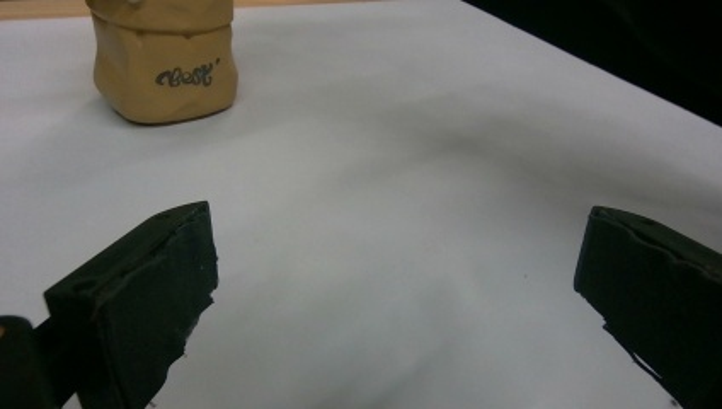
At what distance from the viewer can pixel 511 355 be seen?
0.558ft

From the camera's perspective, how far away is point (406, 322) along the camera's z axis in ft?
0.56

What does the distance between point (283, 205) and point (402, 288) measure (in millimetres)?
80

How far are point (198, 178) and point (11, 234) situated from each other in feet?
0.27

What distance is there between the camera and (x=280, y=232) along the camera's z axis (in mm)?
193

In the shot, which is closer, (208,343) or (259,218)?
(208,343)

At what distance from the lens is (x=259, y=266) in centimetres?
17.6

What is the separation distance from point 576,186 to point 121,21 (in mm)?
314

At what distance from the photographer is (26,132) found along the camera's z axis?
208 mm

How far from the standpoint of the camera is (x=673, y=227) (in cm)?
27.0

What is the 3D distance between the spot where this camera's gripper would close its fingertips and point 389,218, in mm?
103

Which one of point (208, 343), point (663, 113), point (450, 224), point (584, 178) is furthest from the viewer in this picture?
point (663, 113)

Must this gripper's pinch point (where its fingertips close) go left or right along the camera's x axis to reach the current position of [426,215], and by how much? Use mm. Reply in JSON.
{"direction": "right", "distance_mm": 30}

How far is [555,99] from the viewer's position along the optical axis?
0.39 meters

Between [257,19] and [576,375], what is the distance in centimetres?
40.6

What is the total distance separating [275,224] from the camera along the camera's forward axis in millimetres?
197

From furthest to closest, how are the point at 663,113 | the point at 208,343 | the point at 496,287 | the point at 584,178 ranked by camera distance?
the point at 663,113, the point at 584,178, the point at 496,287, the point at 208,343

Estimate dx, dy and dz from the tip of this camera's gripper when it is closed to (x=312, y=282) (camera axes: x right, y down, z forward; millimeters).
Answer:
(-33, 29, 62)

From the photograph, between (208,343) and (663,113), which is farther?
(663,113)

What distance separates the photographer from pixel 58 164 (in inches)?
7.71

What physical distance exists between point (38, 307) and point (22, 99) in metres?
0.16

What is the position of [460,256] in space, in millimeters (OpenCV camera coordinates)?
(56, 29, 207)

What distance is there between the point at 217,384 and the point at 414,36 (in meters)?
0.42

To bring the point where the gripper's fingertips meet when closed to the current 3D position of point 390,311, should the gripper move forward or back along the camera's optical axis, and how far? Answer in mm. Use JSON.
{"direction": "forward", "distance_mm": 60}

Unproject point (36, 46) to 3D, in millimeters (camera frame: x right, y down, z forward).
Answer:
(-239, -117, 271)

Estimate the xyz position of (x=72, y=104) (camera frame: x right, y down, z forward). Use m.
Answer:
(-0.183, -0.064, 0.233)

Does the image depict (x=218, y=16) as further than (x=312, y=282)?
Yes
